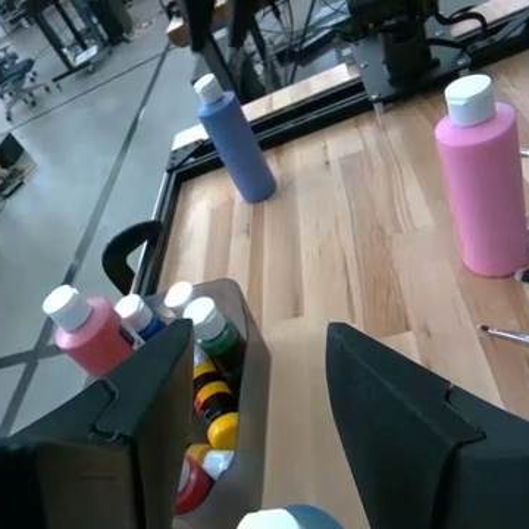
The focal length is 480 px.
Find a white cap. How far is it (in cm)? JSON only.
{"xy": [469, 93], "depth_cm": 30.1}
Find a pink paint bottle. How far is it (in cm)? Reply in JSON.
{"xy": [475, 132], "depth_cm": 30.9}
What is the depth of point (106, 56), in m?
5.630
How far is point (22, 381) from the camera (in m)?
2.047
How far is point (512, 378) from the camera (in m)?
0.327
